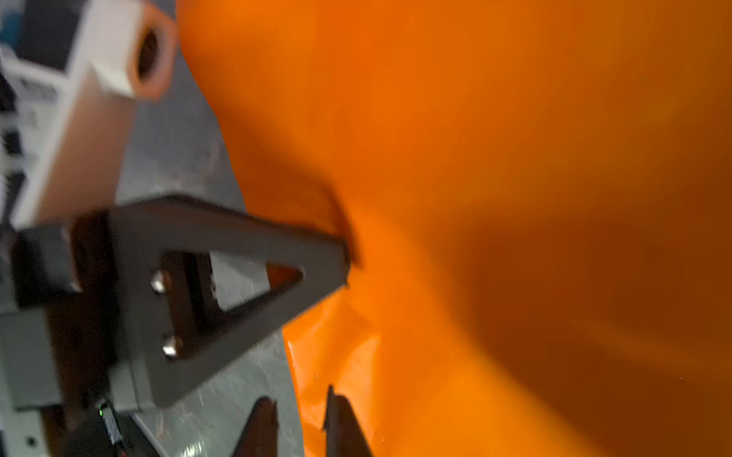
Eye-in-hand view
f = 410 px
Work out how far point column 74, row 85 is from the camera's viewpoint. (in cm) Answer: 11.6 centimetres.
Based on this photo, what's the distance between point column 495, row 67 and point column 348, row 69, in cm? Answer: 4.3 centimetres.
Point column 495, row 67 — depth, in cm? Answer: 9.8 centimetres.
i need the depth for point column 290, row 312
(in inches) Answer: 5.7 inches.
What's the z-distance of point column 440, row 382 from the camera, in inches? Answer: 5.7 inches.
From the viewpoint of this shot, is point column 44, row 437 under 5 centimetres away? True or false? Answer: False.
